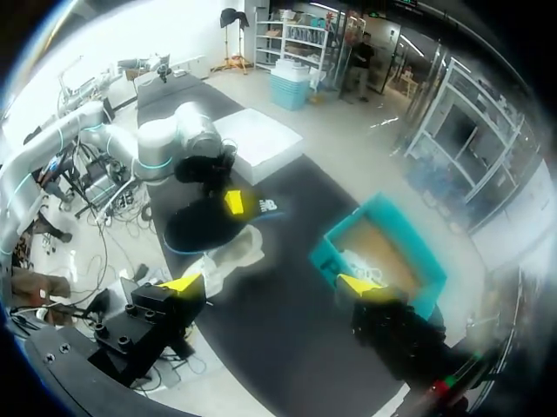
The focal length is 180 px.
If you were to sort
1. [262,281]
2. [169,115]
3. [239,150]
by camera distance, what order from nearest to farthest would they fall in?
[262,281] → [239,150] → [169,115]

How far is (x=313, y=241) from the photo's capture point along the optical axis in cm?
58.7

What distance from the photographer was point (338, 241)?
1.914ft

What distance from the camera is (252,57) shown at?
3.670 meters

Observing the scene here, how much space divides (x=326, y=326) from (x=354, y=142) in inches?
93.65

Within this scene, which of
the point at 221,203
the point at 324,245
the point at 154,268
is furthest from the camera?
the point at 154,268

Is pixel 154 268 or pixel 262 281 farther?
pixel 154 268

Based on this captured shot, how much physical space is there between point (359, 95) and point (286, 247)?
4316mm

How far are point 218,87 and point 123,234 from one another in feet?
10.848

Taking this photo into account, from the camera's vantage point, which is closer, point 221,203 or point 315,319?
point 221,203

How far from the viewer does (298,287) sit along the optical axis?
0.508 m

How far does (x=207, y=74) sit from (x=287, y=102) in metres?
2.746

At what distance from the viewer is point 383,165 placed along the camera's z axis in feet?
6.648

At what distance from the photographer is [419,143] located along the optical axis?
6.271ft

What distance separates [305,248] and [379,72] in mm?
5603

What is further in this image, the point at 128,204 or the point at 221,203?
the point at 128,204

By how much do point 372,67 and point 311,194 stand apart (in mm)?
5426

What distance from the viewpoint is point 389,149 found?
2.233m

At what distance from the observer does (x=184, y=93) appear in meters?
1.215

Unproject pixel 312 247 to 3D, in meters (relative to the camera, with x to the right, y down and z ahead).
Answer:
(0.129, 0.118, 0.576)

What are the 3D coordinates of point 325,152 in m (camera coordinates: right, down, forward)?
(0.620, -0.692, 2.048)

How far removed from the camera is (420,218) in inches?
63.81

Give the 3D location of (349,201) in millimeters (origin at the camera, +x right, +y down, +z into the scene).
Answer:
(303, -38, 682)
